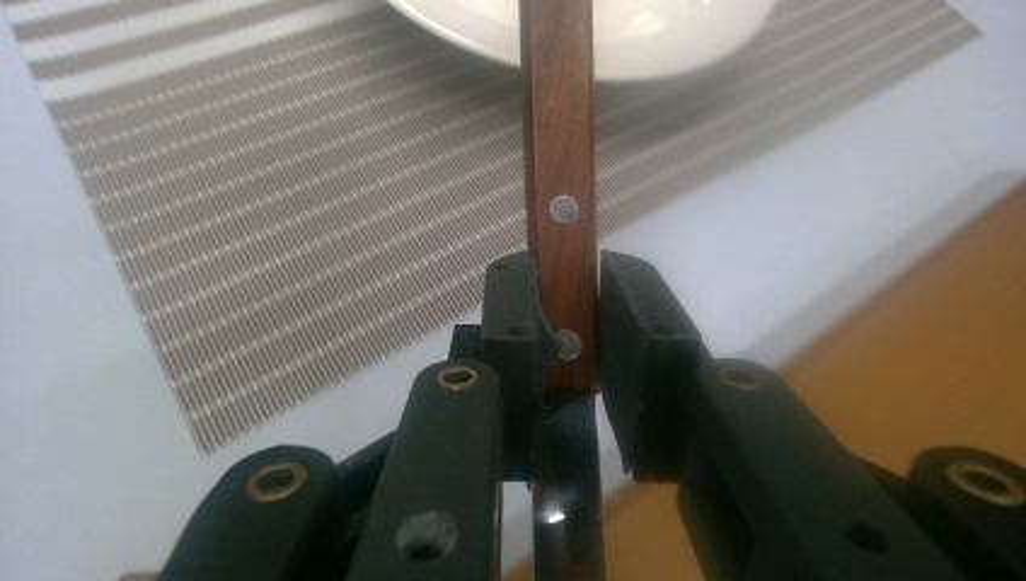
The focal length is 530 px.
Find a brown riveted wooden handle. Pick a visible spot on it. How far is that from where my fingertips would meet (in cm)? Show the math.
Where the fingertips would meet: pixel (560, 300), depth ≈ 11.2 cm
Brown riveted wooden handle: pixel (557, 66), depth ≈ 10.1 cm
Ahead = object depth - fingertip depth = 10.1 - 11.2 = -1.1 cm
Right of the fingertips ≈ -0.1 cm
Down from the fingertips ≈ -4.5 cm
Straight-line distance = √(ahead² + right² + down²) = √((-1.1)² + (-0.1)² + (-4.5)²) = 4.6 cm
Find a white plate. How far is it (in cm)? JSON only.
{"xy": [661, 37], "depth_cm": 23.5}
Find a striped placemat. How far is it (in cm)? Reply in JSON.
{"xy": [289, 134], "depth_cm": 21.1}
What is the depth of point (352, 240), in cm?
19.7
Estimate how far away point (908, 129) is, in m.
0.272
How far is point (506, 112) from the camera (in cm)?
23.2
